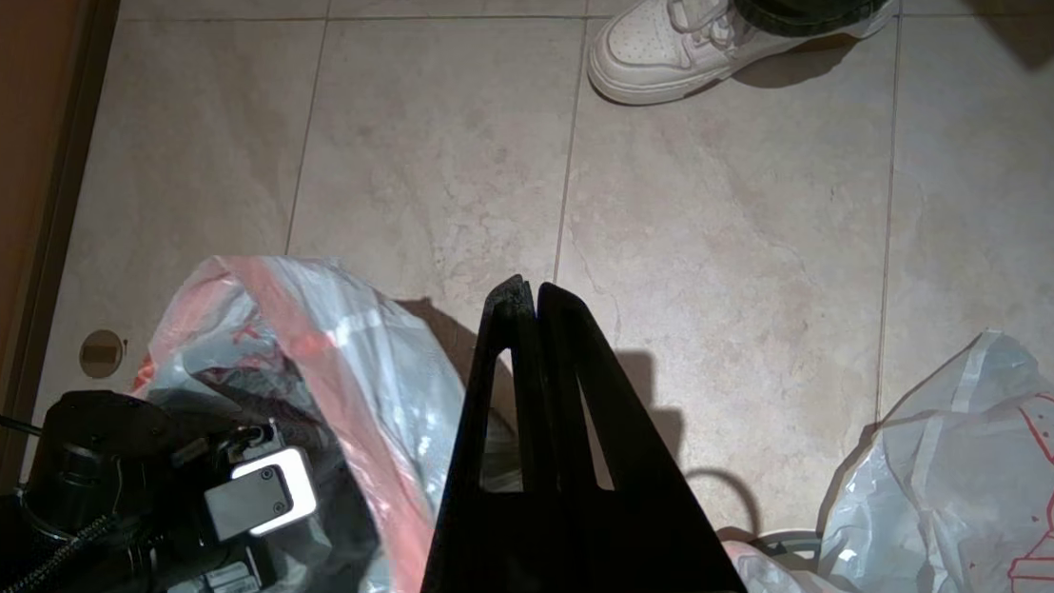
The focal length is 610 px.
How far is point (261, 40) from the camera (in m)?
0.72
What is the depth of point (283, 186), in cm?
69.6
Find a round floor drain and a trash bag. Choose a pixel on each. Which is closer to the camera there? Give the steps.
Round floor drain: pixel (101, 353), depth ≈ 73.2 cm
Trash bag: pixel (959, 536), depth ≈ 42.9 cm
Compare the depths: 42.9 < 73.2
Answer: trash bag
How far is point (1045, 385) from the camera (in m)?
0.47
